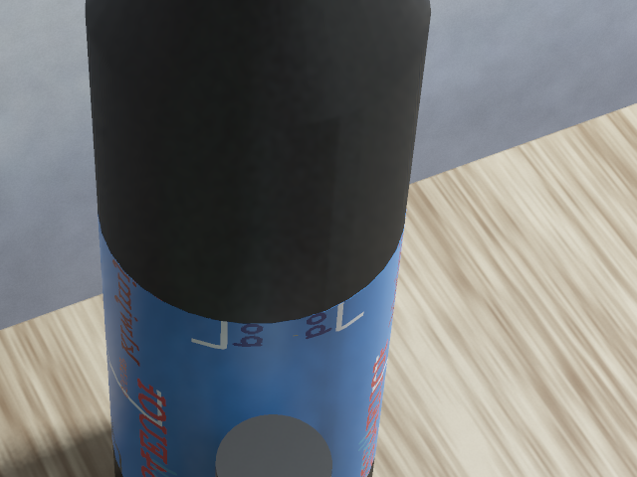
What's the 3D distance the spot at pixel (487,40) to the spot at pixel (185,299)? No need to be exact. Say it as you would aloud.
thirty-five centimetres
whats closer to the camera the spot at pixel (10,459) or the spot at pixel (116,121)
the spot at pixel (116,121)
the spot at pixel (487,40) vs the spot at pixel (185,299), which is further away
the spot at pixel (487,40)
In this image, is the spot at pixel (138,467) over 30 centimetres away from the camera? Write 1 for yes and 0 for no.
1
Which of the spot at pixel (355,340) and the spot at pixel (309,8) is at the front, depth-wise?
the spot at pixel (309,8)
